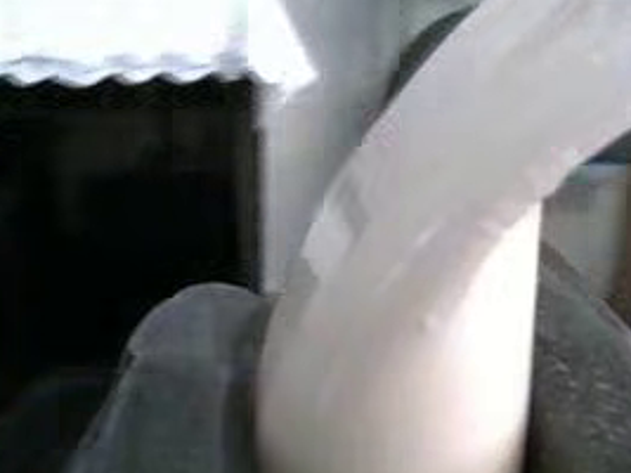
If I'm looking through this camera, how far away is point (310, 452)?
I'd estimate 6.6 cm.
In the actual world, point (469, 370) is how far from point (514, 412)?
It comes to 0.5 cm.
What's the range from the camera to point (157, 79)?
Point (157, 79) sits about 100.9 cm away.
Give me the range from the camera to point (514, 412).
I'd estimate 6.8 cm.
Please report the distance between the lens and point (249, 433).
It's 7.1 cm away.
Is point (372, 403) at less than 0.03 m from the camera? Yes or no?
No
